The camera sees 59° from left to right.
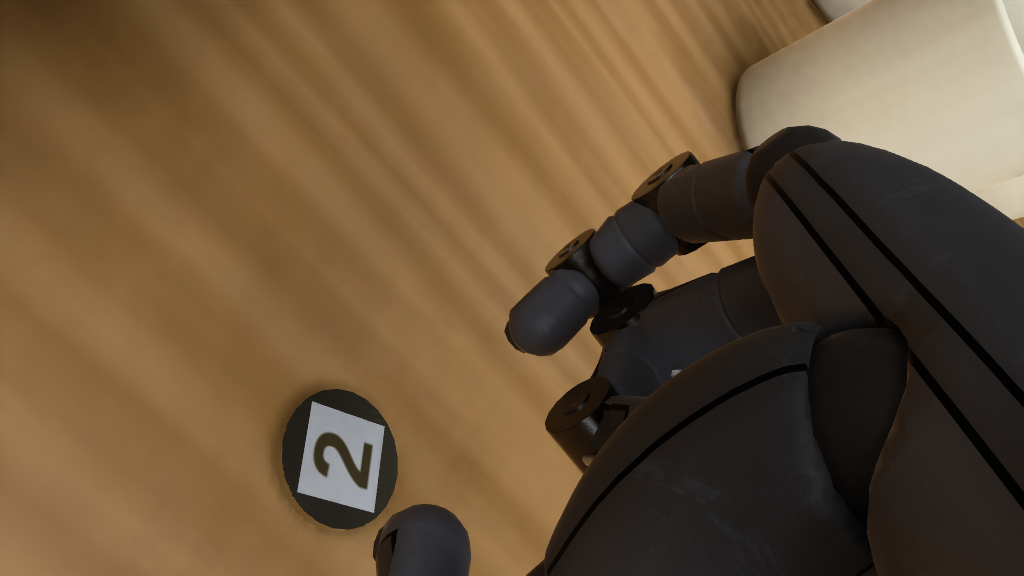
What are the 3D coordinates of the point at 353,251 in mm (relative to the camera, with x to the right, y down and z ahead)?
(-33, -8, 186)

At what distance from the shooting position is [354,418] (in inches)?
6.71

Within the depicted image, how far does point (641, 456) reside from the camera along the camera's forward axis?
0.085m

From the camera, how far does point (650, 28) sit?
31.5cm

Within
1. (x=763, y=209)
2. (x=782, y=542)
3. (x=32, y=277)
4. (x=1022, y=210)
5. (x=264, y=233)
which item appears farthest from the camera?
(x=1022, y=210)

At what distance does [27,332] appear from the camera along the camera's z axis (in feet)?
0.443

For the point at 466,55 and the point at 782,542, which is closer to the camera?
the point at 782,542

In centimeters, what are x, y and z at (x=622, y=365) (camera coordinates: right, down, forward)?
(1.7, 1.2, 14.2)

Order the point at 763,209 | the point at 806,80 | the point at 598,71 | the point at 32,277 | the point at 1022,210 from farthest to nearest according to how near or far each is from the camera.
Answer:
the point at 1022,210 > the point at 806,80 > the point at 598,71 > the point at 32,277 > the point at 763,209

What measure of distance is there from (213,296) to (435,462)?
0.056m

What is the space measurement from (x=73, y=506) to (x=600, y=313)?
0.292ft

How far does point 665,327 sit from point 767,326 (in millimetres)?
17

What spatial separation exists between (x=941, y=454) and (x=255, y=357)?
122 mm

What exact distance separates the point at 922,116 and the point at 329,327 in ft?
0.714

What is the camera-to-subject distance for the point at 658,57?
313mm

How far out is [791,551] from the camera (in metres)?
0.077

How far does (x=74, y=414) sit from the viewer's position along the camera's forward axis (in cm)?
13.6

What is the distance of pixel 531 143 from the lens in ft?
0.797

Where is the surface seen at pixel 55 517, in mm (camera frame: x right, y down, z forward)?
(-66, 33, 130)

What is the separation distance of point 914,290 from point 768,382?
1.5 cm

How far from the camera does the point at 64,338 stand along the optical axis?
139 mm

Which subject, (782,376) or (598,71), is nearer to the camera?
(782,376)

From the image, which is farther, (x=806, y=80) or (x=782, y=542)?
(x=806, y=80)
